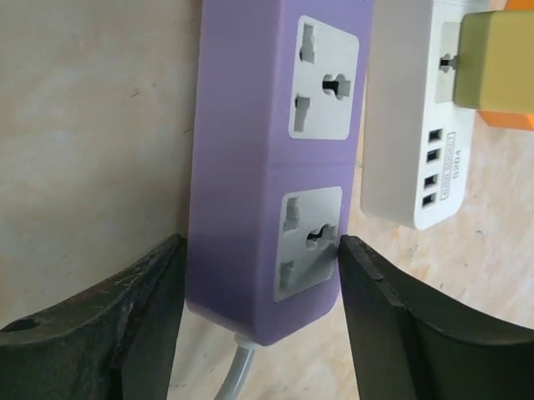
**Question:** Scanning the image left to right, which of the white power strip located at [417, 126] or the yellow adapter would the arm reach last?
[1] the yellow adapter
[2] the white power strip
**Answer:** 1

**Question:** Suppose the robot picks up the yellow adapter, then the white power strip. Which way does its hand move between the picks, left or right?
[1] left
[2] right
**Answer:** 1

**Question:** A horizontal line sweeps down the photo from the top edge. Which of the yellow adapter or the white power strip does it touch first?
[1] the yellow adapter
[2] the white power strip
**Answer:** 1

